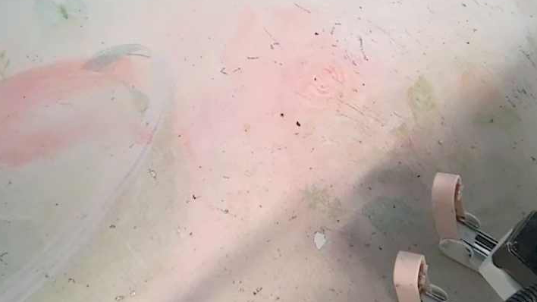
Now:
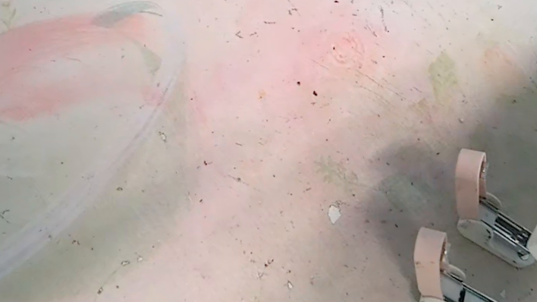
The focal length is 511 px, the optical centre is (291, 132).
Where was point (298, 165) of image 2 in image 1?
[284, 195]
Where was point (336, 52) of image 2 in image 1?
[317, 83]
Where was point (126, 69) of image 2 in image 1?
[116, 110]
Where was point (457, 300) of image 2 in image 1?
out of view
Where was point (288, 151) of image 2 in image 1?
[274, 181]
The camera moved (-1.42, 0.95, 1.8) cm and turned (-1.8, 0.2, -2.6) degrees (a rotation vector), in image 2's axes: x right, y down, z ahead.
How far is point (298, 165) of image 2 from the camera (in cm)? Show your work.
In image 1: (284, 195)
Lens distortion: small
Corrected for the turn = (284, 195) rotated by (1.8, -0.2, 2.6) degrees = (280, 178)
Disparity in x = 280 - 298 = -18 px
Pixels from centre = 280 - 291 = -11 px
Depth = (focal length * move right - pixels from centre * move ahead) / disparity = (511 * (-1.42) - (-11) * 1.8) / (-18) = (-725.62 - (-19.8)) / (-18) = -705.82 / (-18) = 39.2 cm
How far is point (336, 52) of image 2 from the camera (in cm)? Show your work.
In image 1: (317, 83)
Lens distortion: small, but non-square pixels can throw off triangulation
Depth: about 44.1 cm
